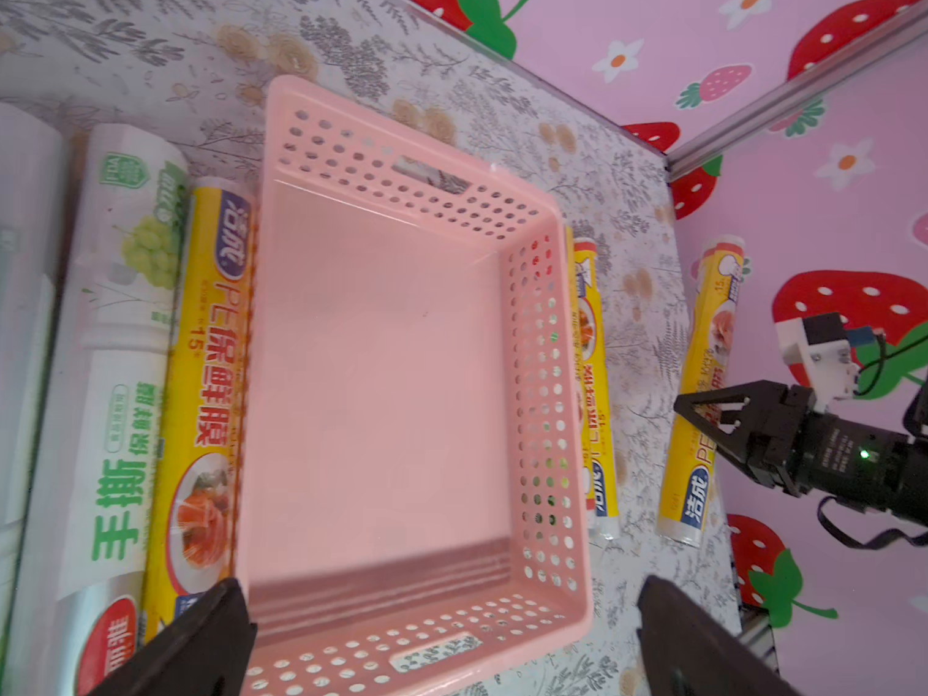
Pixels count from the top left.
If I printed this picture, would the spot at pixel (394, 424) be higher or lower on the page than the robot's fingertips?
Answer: higher
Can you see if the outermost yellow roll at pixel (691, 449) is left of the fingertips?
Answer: no
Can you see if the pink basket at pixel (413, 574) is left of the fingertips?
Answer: yes
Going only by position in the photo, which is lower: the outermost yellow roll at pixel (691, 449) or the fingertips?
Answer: the fingertips
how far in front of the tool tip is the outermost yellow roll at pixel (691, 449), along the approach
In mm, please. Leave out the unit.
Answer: 251
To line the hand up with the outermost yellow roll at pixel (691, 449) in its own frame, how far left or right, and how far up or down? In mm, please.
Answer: right: 229, down: 164
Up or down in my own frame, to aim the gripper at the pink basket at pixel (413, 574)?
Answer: down
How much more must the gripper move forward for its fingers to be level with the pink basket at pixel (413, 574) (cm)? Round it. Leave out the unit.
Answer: 15
